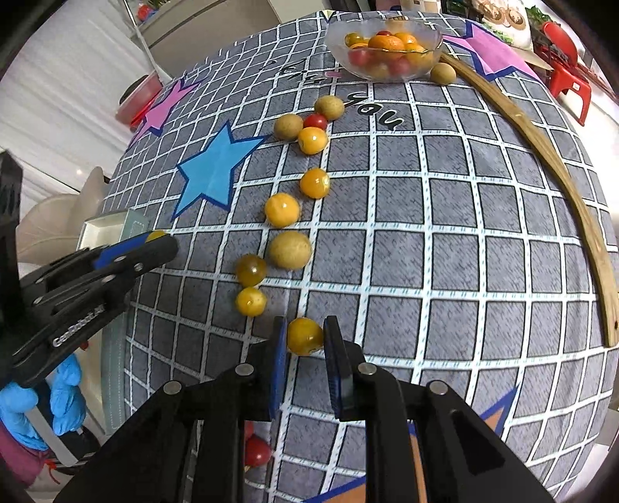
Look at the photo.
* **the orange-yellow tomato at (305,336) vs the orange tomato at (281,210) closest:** The orange-yellow tomato
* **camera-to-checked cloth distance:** 13 centimetres
